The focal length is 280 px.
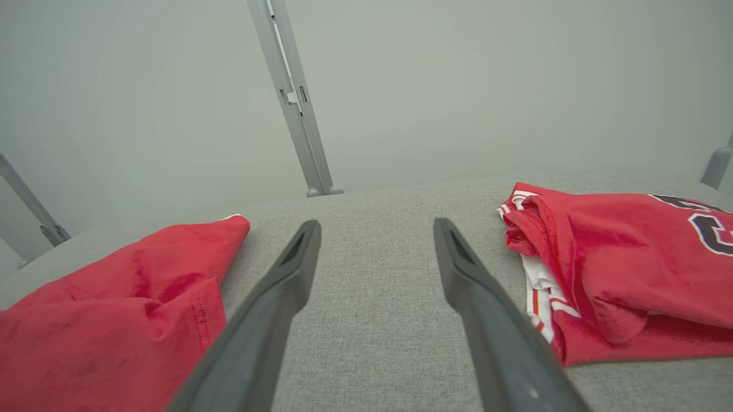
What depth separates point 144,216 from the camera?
3.048ft

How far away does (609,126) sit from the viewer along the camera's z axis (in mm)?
611

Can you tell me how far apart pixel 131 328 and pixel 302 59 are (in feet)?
1.962

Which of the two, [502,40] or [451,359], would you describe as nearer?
[451,359]

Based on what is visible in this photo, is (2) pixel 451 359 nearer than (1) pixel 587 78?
Yes

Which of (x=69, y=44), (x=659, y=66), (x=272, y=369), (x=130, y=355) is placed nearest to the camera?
(x=272, y=369)

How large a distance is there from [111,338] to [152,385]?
0.044m

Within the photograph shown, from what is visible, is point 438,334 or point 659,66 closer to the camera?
point 438,334

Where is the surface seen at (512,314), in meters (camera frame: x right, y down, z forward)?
(0.036, 0.027, 0.069)

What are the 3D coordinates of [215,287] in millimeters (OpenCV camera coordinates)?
(-112, 62, 210)

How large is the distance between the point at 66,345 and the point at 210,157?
0.679 m

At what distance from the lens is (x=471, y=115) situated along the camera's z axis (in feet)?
2.100

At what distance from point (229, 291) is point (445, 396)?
22.1cm

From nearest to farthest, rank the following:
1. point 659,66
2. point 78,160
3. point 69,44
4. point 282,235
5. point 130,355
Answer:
1. point 130,355
2. point 282,235
3. point 659,66
4. point 69,44
5. point 78,160

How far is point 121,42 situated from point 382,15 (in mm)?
632

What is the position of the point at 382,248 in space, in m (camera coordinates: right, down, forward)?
(0.018, 0.046, 0.302)

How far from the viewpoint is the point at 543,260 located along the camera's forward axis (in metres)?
0.219

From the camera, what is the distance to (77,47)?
2.189 ft

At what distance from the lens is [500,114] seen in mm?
630

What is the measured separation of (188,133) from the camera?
75.3 cm

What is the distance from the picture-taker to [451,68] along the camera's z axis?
59.7cm

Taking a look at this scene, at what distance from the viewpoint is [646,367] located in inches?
6.39

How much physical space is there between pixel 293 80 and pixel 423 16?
31.2 cm
